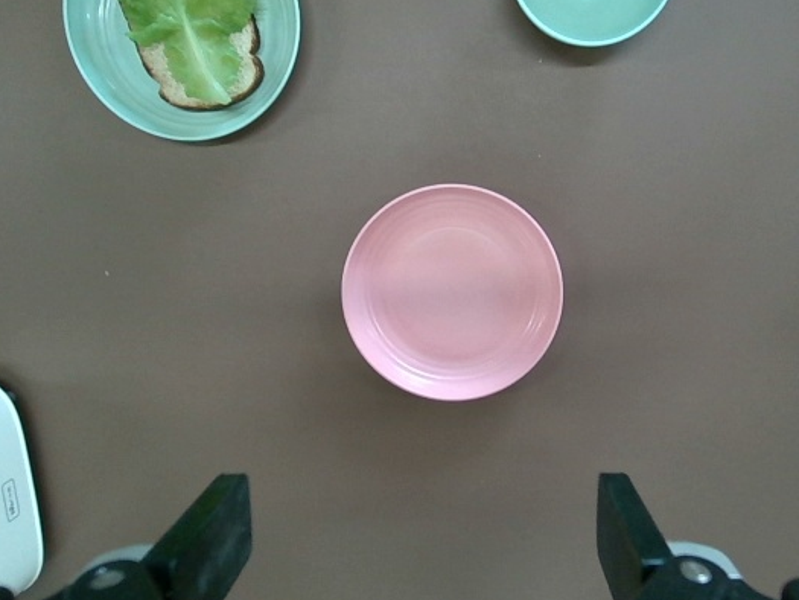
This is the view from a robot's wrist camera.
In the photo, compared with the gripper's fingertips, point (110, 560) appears lower.
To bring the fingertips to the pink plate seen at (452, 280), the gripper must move 0 centimetres right, 1 centimetre up and 39 centimetres forward.
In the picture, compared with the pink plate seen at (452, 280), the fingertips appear lower.
